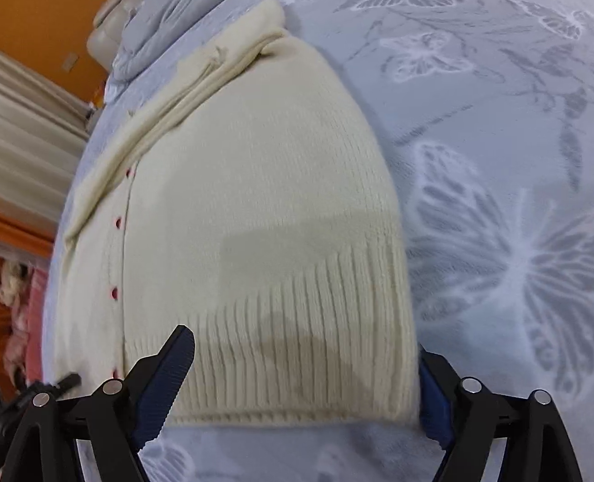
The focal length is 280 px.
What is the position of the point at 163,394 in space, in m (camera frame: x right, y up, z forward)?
(-0.045, -0.051, 0.077)

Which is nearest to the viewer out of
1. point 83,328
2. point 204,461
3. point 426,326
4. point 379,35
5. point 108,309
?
point 426,326

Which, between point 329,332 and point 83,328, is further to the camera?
point 83,328

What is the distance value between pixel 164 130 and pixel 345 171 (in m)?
0.246

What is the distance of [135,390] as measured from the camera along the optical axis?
0.066 m

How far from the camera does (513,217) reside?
0.307 ft

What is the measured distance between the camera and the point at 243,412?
0.398ft

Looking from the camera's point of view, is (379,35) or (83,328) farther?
(83,328)

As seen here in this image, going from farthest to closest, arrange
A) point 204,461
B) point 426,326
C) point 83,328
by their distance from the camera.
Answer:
point 83,328
point 204,461
point 426,326

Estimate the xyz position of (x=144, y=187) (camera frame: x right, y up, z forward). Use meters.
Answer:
(-0.151, 0.055, 0.249)

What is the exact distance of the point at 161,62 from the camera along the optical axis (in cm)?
62.3

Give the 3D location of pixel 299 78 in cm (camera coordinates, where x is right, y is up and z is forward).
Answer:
(0.2, 11.9, 18.1)

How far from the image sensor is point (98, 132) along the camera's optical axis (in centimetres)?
74.2

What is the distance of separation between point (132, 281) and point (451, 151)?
0.240m

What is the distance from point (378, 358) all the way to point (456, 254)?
53mm

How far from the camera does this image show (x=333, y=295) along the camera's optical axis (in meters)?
0.114

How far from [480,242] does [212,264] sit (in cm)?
14.1

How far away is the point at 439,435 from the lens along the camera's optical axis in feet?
0.204

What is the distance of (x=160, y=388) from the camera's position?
0.247 ft

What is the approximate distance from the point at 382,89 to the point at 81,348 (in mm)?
381

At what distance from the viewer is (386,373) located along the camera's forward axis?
90mm

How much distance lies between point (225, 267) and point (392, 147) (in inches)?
4.41

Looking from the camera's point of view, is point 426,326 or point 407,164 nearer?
point 426,326
